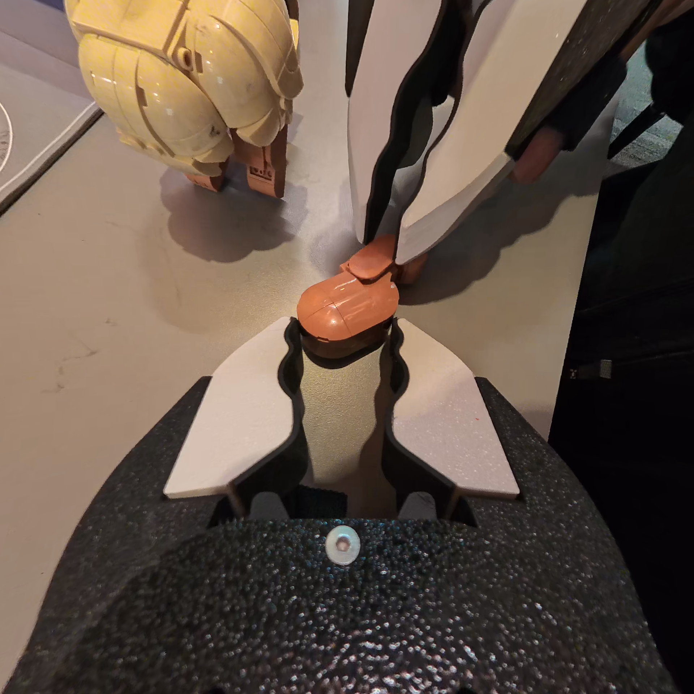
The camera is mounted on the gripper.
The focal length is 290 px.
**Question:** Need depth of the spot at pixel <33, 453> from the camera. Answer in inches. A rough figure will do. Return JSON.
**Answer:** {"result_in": 5}

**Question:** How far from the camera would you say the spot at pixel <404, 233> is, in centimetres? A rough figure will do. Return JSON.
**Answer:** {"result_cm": 12}

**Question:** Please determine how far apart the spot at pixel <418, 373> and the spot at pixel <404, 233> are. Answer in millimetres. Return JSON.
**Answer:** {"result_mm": 62}

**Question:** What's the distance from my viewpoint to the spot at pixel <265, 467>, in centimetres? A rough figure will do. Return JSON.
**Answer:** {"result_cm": 7}

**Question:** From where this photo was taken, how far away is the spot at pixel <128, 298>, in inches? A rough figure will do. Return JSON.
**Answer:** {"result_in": 6}

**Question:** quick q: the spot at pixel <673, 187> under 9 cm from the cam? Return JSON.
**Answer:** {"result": false}

